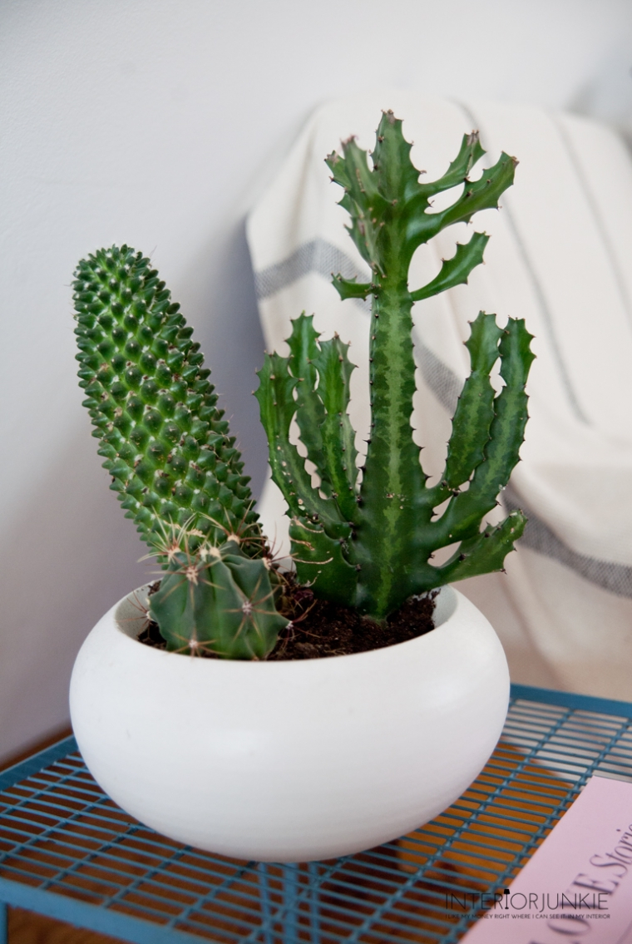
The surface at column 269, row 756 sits 63.3 cm from the camera.
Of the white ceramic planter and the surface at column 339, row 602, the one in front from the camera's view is the white ceramic planter.
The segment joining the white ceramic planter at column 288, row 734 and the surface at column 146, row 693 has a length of 8.4 cm.
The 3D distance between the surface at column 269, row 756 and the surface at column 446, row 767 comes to 10.3 cm.
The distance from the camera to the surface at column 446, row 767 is 66.4 cm.
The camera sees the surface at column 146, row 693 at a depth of 66.0 cm.
